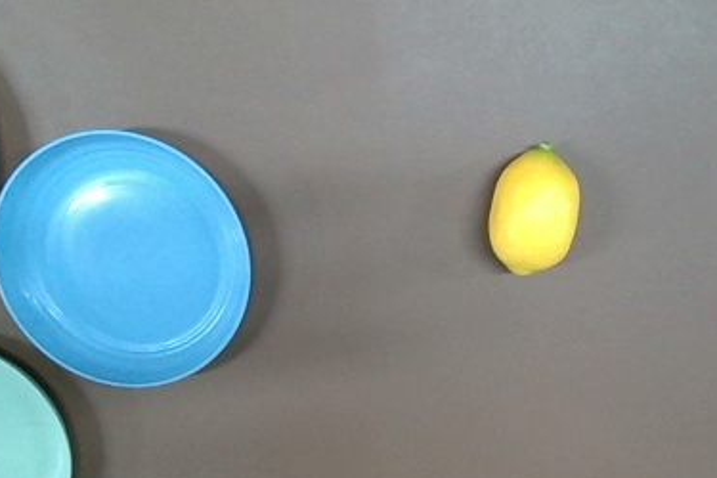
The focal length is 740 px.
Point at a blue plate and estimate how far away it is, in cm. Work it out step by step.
Location: (119, 243)
Opposite edges: (120, 130), (120, 385)
Span in the image = 385 − 130 = 255 px
Actual span ≈ 19.6 cm
Distance from the camera = focal length × actual span ÷ span in the image = 740 × 19.6 ÷ 255 = 56.9 cm
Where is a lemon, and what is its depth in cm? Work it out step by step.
Location: (536, 205)
Opposite edges: (533, 148), (533, 272)
Span in the image = 272 − 148 = 124 px
Actual span ≈ 8.5 cm
Distance from the camera = focal length × actual span ÷ span in the image = 740 × 8.5 ÷ 124 = 50.7 cm
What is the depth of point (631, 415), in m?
0.60
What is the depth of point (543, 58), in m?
0.52
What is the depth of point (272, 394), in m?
0.61
